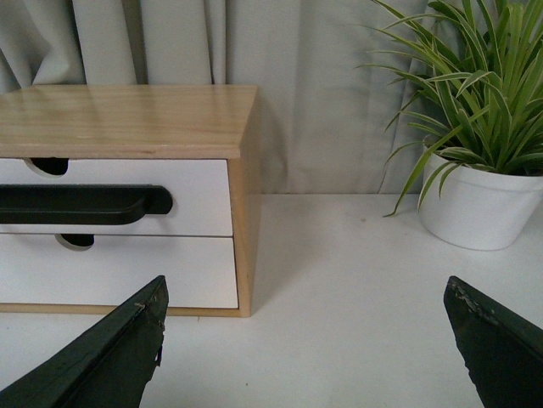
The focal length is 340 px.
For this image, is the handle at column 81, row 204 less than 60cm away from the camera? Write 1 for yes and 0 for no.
1

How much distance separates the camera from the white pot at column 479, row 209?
46.1cm.

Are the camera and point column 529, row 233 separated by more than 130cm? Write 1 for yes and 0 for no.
0

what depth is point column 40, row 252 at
34.6cm.

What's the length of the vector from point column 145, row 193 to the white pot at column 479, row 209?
43.0cm.

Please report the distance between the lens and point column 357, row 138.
59.0cm.

